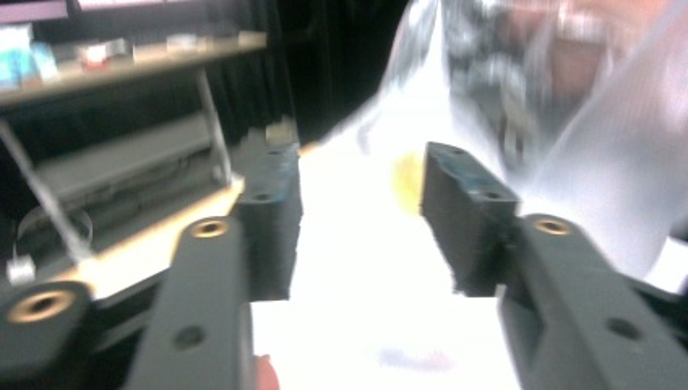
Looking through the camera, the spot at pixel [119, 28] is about 1.42 m away.
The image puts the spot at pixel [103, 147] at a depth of 1.51 m.
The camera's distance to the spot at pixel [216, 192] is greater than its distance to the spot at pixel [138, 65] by 0.78 m.
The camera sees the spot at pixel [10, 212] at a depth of 1.36 m.
